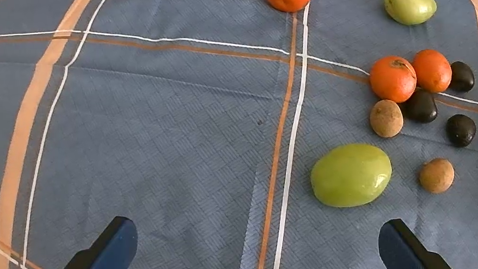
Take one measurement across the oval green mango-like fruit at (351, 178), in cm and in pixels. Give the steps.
Physical span: about 3.8 cm
Edges: (346, 144), (356, 206)
Apparent span = sqrt((356 - 346)^2 + (206 - 144)^2) = 63 px
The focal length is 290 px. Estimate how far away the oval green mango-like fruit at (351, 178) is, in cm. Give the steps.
Distance from the camera = focal length * physical span / apparent span = 290 * 3.8 / 63 = 17.5 cm
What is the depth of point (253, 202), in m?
0.184
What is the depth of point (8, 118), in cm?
20.4
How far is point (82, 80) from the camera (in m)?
0.214
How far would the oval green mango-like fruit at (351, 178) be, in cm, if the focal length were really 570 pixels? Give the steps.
Distance from the camera = focal length * physical span / apparent span = 570 * 3.8 / 63 = 34.4 cm
